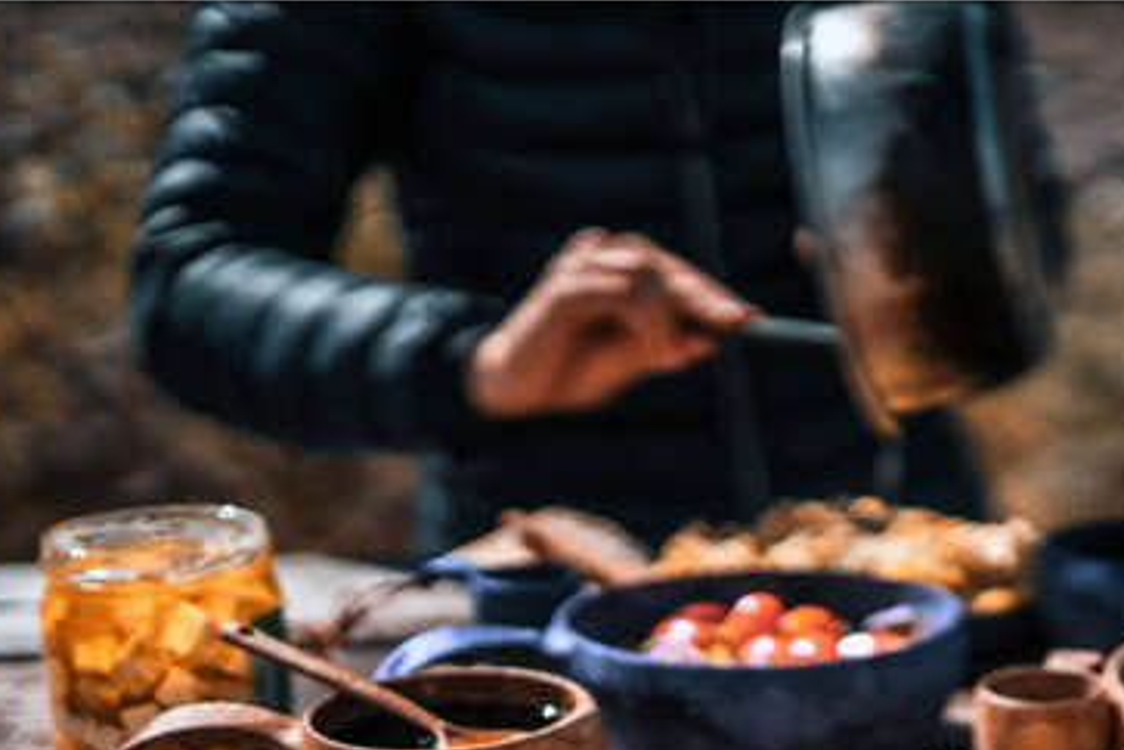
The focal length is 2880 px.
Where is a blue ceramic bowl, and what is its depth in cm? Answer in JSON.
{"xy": [735, 701], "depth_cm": 103.3}
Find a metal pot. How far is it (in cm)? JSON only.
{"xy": [918, 196], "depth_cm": 108.3}
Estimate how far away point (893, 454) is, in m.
1.622
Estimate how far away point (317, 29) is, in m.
1.559
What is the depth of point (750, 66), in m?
1.546
